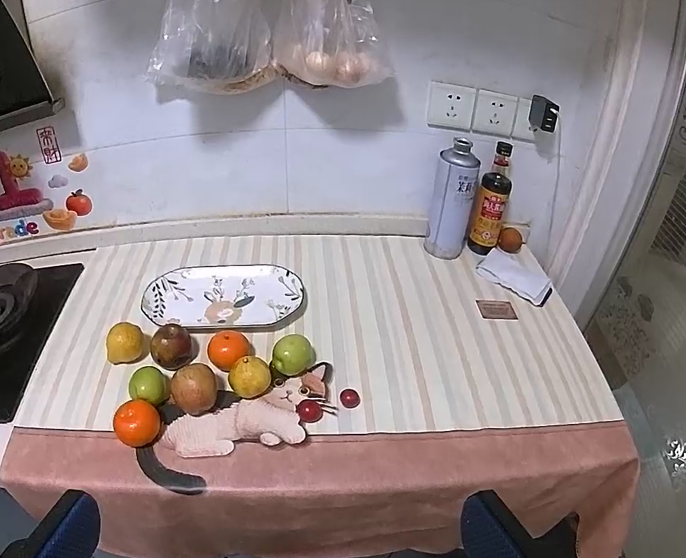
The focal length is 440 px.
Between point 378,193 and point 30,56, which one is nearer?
point 30,56

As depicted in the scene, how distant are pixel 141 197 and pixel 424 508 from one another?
775 millimetres

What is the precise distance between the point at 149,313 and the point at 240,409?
244mm

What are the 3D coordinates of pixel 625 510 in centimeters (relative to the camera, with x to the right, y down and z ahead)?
(52.4, 36.6, 57.7)

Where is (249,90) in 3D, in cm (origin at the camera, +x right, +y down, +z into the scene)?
(-14.5, -32.7, 68.6)

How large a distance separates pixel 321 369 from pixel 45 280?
24.39 inches

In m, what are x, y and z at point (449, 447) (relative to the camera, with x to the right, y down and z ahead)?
(0.150, 0.220, 0.548)

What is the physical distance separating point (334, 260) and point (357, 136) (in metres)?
0.248

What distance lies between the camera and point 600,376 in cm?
67.8

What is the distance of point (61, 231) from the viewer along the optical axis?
2.743 feet

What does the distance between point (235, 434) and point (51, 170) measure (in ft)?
2.195

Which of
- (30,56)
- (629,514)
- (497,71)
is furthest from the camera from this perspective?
(497,71)

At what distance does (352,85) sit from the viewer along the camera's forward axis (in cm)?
65.1

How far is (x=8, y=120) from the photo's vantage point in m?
0.570

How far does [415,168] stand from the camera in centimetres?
86.2

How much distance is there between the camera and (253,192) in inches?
33.89

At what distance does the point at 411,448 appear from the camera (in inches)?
21.40

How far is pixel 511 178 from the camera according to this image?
880 millimetres

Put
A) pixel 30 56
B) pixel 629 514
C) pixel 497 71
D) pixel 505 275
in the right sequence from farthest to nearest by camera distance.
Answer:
pixel 505 275
pixel 497 71
pixel 629 514
pixel 30 56

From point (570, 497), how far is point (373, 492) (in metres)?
0.360

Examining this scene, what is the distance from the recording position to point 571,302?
0.922 meters

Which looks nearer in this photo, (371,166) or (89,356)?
(89,356)

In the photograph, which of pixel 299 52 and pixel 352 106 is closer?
pixel 299 52
